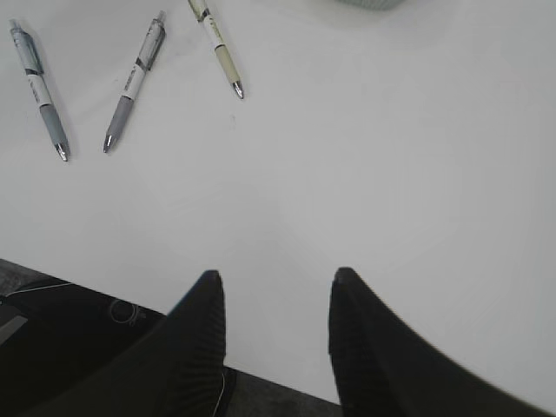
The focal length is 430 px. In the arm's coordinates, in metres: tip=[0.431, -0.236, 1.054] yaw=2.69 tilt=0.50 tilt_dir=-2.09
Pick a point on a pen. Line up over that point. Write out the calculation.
Pen: at (23, 43)
Going straight down, the gripper lands at: (257, 239)
Error right in the picture ≈ -0.219 m
Error up in the picture ≈ 0.185 m
Picture right, in the arm's axes = (cos(yaw), sin(yaw)) = (cos(2.69), sin(2.69)) = (-0.900, 0.436)
Picture up, in the arm's axes = (-sin(yaw), cos(yaw)) = (-0.436, -0.900)
Move = error right × picture right + error up × picture up = -0.219 × (-0.900, 0.436) + 0.185 × (-0.436, -0.900) = (0.116, -0.262) m
Target = tip + move = (0.431, -0.236) + (0.116, -0.262) = (0.547, -0.498) m
Distance to move = √(0.116² + (-0.262)²) = 0.287 m
Lined up already (within 0.02 m)? 0.287 ≥ 0.02, so no
